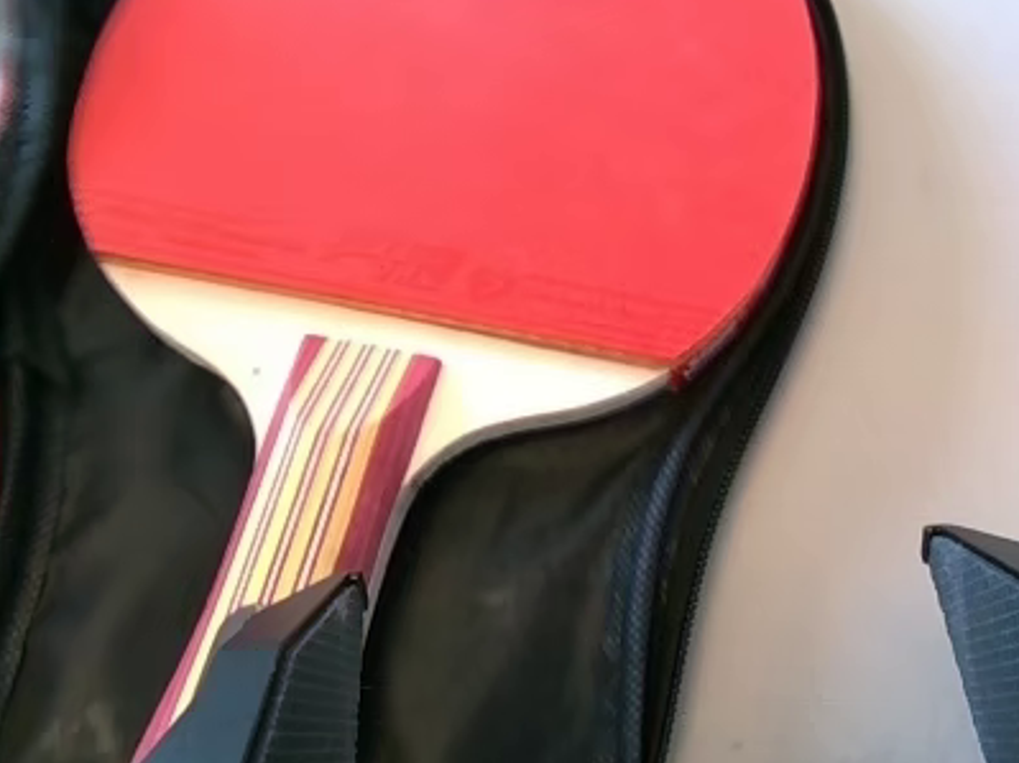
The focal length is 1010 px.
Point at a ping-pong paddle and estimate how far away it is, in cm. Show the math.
Location: (499, 151)
Opposite edges: (163, 338), (768, 271)
Apparent size = √((768 − 163)² + (338 − 271)²) = 609 px
True size ≈ 11.2 cm
Depth = focal length × true size / apparent size = 1010 × 11.2 / 609 = 18.6 cm
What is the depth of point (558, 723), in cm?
17.3
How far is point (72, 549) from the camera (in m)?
0.183
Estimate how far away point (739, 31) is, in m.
0.203
